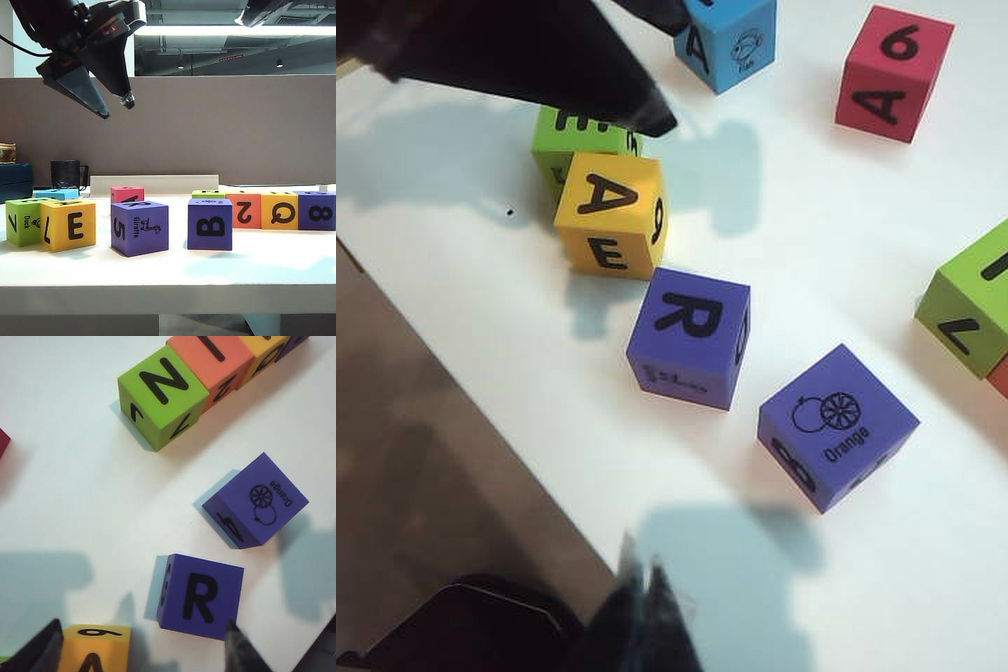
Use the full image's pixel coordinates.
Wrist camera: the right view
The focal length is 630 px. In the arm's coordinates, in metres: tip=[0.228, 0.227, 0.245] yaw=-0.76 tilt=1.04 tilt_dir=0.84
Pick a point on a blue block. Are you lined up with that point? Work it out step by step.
Blue block: at (731, 39)
Going straight down, the gripper lands at: (714, 644)
Offset right in the image ≈ 0.009 m
Offset up in the image ≈ 0.346 m
Image right, in the arm's axes = (cos(yaw), sin(yaw)) = (cos(-0.76), sin(-0.76)) = (0.725, -0.689)
Image up, in the arm's axes = (-sin(yaw), cos(yaw)) = (0.689, 0.725)
Move = offset right · image right + offset up · image up = 0.009 · (0.725, -0.689) + 0.346 · (0.689, 0.725) = (0.245, 0.245) m
New position = tip + move = (0.228, 0.227) + (0.245, 0.245) = (0.473, 0.472) m
Length of the move = √(0.245² + 0.245²) = 0.346 m
Lined up (within 0.02 m)? 0.346 ≥ 0.02, so no
